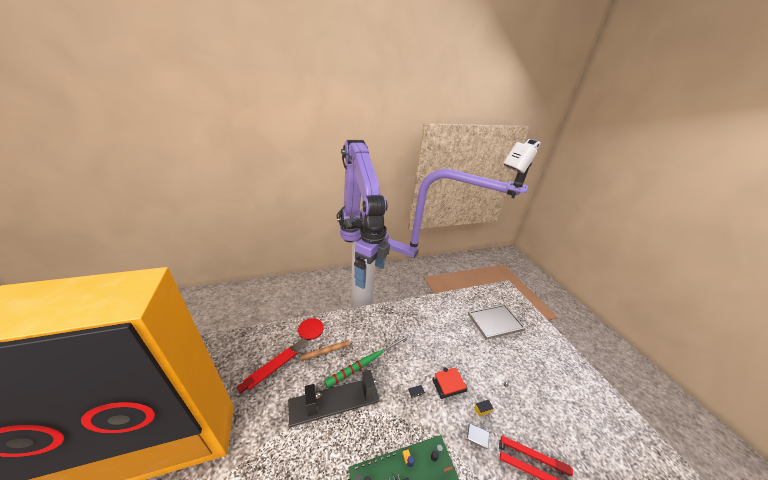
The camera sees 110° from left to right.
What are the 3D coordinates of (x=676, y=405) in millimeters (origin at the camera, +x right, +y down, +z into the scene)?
(1819, 1029, 1684)

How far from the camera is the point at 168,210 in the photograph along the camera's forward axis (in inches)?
71.92

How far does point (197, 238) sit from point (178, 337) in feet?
5.747

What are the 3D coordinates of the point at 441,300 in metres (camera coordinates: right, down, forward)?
(0.272, 0.287, 1.284)

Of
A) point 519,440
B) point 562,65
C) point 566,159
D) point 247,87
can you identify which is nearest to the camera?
point 519,440

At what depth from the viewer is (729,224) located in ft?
4.952

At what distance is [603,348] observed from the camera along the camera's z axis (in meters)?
1.999

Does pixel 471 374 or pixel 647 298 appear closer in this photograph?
pixel 471 374

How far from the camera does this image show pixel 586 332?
6.929ft

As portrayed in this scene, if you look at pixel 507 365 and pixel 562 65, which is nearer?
pixel 507 365

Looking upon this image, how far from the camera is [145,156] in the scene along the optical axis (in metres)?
1.624

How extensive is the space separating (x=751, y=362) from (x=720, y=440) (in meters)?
0.480

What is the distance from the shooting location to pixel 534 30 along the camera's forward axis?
6.167 ft

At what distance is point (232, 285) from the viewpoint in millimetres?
2240

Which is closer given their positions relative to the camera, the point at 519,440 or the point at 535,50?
the point at 519,440

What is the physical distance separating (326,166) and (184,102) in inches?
34.33

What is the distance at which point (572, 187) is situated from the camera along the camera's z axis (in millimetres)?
2349

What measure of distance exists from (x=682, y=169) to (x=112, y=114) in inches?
131.28

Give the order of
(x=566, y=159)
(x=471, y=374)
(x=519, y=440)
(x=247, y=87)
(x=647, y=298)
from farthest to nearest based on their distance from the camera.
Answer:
(x=566, y=159) > (x=647, y=298) > (x=247, y=87) > (x=471, y=374) > (x=519, y=440)

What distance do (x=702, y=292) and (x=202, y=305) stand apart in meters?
3.330

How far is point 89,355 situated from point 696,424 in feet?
8.996

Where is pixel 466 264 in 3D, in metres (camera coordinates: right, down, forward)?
(0.828, 0.246, 2.720)

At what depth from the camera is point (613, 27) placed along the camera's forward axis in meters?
1.939
